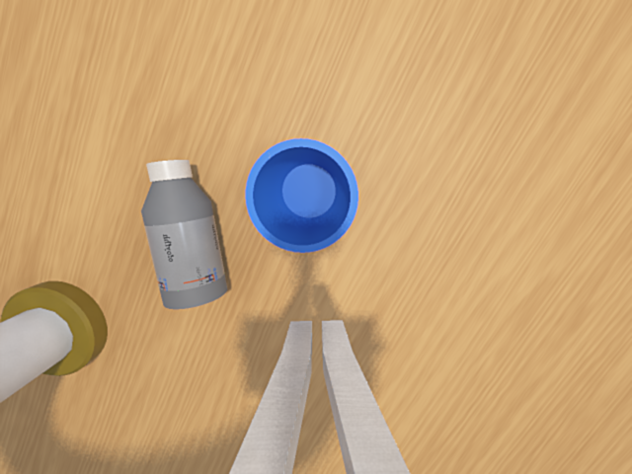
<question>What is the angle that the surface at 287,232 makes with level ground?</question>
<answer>83 degrees</answer>
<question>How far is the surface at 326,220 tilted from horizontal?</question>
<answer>76 degrees</answer>
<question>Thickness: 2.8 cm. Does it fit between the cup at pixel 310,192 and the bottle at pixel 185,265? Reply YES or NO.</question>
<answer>YES</answer>
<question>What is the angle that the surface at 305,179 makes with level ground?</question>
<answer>0 degrees</answer>
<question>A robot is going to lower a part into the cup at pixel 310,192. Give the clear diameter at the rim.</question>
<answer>6.3 cm</answer>
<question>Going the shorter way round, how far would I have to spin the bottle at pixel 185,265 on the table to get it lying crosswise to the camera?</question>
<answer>83 degrees</answer>
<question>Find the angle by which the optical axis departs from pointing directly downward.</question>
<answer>13 degrees</answer>
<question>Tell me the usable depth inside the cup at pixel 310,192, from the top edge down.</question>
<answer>5.6 cm</answer>
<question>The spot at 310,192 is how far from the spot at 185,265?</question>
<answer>11.1 cm</answer>
